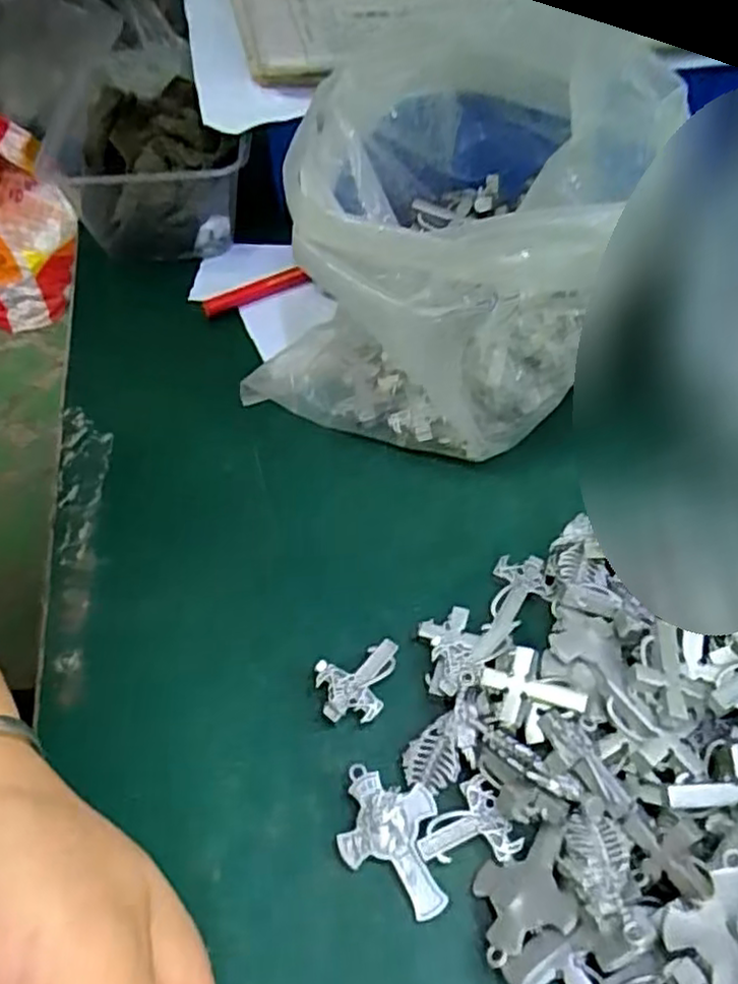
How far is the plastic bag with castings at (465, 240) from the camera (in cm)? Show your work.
Edges: (526, 19), (411, 450)
True size: about 19.5 cm
Size in pixels = sqrt((526 - 411)^2 + (450 - 19)^2) = 446 px
Focal length: about 720 px
Depth = focal length * true size / size in pixels = 720 * 19.5 / 446 = 31.5 cm
